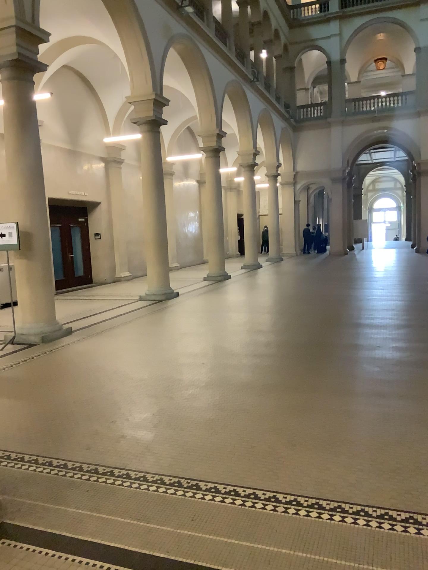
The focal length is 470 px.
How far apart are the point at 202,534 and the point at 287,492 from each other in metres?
0.61

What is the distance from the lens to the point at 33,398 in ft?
14.9

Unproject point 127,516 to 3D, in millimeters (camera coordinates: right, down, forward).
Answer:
(-475, 1317, 2617)

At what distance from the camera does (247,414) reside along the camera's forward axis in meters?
3.99

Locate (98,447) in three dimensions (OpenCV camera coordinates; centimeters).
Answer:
(-84, 124, 347)

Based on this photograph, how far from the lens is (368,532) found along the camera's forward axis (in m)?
2.41

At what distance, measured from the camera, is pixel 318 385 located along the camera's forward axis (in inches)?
180

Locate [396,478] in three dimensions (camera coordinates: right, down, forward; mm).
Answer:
(1122, 1223, 2891)

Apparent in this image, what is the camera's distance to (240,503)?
270cm

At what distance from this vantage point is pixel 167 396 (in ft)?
14.7

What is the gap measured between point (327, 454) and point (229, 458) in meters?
0.67

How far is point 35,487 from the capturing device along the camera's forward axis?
2973 mm

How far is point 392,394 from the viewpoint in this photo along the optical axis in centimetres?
422

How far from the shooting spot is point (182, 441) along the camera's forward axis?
11.6 ft
